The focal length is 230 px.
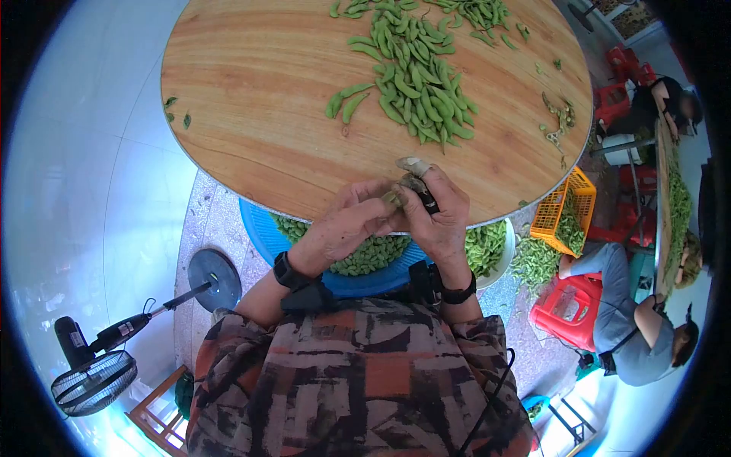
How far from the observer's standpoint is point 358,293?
37.4 centimetres

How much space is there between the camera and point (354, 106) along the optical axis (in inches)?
12.21

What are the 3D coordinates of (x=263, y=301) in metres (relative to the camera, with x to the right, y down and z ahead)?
(-0.141, 0.117, 0.298)

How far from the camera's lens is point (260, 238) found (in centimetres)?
37.7

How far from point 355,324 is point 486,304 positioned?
3.663 ft

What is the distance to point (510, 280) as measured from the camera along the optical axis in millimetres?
1077

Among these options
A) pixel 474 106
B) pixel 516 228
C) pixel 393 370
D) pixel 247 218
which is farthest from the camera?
pixel 516 228

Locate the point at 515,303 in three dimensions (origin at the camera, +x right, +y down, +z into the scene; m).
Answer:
(0.901, 0.497, 1.084)

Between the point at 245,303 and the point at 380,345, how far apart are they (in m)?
0.202

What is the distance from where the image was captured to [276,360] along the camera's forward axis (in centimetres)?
21.9

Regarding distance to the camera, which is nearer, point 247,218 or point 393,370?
point 393,370

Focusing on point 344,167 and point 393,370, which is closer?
point 393,370

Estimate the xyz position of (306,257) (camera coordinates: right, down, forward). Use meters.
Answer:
(-0.067, 0.047, 0.273)

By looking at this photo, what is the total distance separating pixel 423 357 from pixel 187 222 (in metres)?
1.391

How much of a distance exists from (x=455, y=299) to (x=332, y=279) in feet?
0.739

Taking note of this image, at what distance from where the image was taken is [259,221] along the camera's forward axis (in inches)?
15.58

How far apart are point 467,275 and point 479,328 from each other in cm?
12.1

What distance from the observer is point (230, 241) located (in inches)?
42.72

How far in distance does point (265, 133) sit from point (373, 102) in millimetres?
170

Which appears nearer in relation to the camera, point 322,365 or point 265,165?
point 322,365

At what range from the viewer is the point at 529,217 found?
1062 mm

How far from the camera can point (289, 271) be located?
28.0 centimetres

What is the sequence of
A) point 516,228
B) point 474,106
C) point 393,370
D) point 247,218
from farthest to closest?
point 516,228, point 247,218, point 474,106, point 393,370
